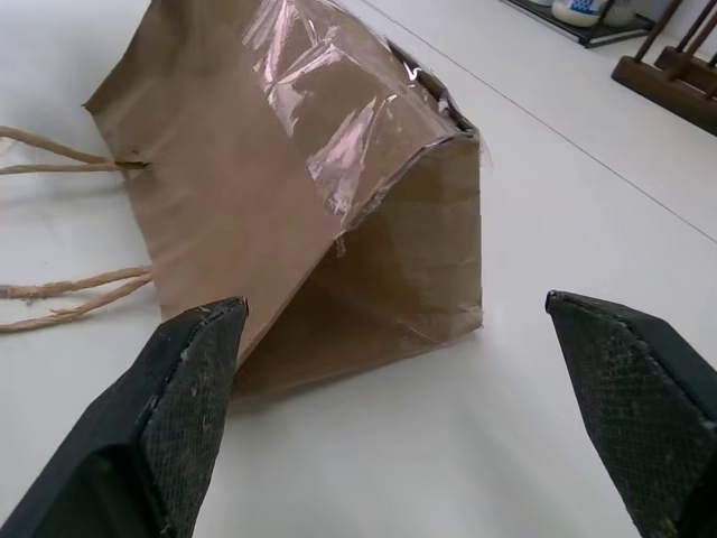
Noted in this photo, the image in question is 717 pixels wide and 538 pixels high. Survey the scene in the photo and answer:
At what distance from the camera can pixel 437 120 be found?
0.11 meters

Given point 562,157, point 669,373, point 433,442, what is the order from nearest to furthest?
point 669,373 → point 433,442 → point 562,157

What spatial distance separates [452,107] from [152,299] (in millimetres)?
130

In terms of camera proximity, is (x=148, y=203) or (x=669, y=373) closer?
(x=669, y=373)

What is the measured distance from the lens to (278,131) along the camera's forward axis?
14.3 cm

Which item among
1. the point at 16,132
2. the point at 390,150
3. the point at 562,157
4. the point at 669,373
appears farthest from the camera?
the point at 562,157

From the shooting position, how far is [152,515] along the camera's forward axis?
0.201 feet

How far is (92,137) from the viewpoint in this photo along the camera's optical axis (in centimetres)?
22.6

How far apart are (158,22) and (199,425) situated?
0.22 m

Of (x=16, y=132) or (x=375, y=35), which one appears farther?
(x=16, y=132)

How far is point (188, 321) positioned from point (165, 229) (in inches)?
4.61

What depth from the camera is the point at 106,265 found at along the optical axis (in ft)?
0.59

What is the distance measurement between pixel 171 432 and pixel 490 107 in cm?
34.7

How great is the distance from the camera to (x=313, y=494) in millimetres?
135

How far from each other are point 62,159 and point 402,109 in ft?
0.60

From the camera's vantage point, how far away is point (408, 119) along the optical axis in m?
0.11

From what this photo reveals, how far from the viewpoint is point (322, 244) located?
11.7 centimetres

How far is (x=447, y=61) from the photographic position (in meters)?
0.39

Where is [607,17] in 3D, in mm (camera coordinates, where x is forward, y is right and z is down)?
(554, 324, -319)

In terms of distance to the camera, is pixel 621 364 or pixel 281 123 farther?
pixel 281 123

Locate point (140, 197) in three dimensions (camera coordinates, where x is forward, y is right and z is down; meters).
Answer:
(0.201, -0.097, -0.032)

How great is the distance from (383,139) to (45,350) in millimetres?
137

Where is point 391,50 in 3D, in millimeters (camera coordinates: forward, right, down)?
(132, 12, -65)
